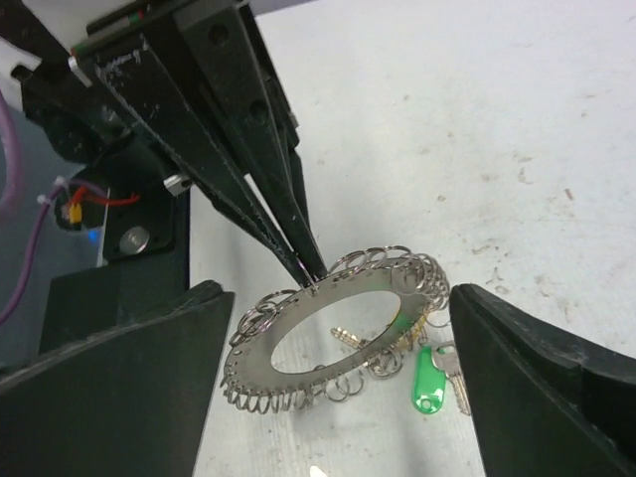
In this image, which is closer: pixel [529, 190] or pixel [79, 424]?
pixel [79, 424]
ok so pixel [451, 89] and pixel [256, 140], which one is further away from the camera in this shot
pixel [451, 89]
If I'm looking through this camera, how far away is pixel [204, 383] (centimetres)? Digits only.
12.9
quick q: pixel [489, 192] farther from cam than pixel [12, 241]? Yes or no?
No.
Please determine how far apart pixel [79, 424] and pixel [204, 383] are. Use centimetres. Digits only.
6.0
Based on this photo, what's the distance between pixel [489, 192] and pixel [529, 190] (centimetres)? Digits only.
3.5
